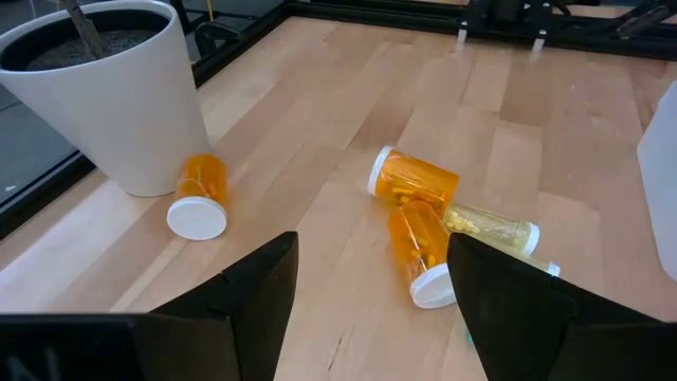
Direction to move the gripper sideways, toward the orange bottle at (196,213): left.
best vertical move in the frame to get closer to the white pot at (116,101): up
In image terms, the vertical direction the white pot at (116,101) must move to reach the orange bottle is down.
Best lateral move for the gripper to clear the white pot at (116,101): right.
